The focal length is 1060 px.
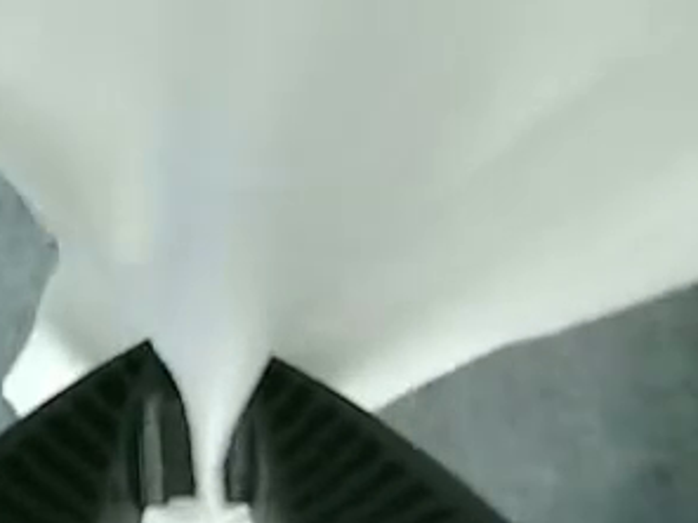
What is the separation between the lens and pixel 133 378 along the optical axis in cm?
12.3

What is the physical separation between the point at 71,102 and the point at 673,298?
0.106 metres

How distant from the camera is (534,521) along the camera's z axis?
8.20 inches

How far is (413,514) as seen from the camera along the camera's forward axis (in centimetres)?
10.2

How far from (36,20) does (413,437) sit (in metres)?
0.101

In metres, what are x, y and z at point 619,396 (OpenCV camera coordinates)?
(0.047, 0.024, 0.194)

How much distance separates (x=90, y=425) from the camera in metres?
0.113

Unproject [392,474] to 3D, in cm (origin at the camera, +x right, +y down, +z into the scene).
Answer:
(0.4, 2.1, 10.7)

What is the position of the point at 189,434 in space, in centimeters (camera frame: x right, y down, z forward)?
(-1.9, 2.0, 12.5)

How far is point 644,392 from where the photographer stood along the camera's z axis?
7.67 inches

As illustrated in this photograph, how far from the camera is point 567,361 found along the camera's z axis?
0.187 metres

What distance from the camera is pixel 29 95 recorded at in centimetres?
13.1

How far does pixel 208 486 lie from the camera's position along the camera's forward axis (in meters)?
0.127

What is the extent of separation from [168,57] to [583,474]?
11.8 cm

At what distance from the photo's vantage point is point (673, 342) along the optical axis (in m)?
0.189

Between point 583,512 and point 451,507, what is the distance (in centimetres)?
11.5
